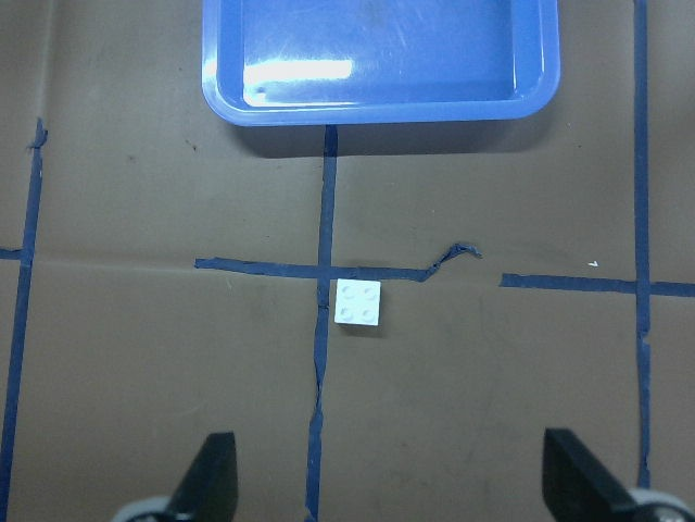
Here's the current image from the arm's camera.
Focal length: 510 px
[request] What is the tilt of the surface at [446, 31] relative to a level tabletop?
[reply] About 0°.
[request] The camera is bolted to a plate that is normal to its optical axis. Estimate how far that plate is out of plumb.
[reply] About 84°.
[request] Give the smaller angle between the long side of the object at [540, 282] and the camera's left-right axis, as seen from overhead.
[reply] About 4°.
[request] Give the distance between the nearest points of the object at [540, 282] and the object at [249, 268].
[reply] About 22 mm.
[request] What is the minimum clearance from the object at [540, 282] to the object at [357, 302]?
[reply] About 91 mm.
